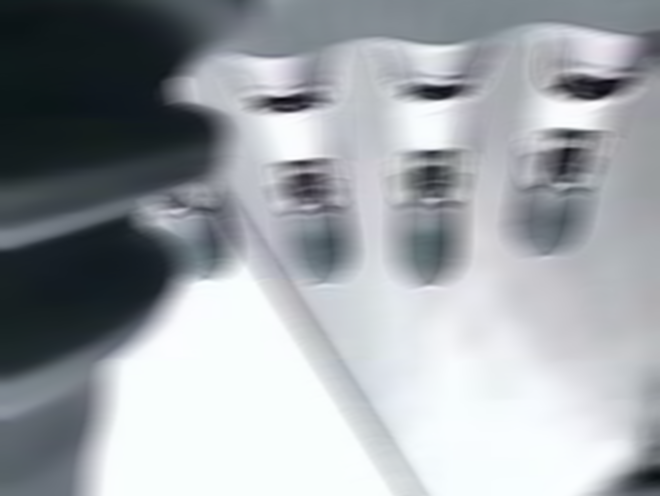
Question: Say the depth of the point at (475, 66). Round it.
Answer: Close to 13 cm.

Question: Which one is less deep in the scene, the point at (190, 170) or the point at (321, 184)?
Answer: Closer: the point at (190, 170)

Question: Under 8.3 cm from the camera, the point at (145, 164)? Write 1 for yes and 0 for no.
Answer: 1

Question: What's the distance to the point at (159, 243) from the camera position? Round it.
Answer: I'd estimate 7 cm.

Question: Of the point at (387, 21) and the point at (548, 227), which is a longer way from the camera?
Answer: My answer is the point at (548, 227).

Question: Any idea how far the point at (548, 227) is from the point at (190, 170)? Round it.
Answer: roughly 11 cm

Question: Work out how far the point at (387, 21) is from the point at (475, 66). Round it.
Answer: Around 4 cm, point to point.

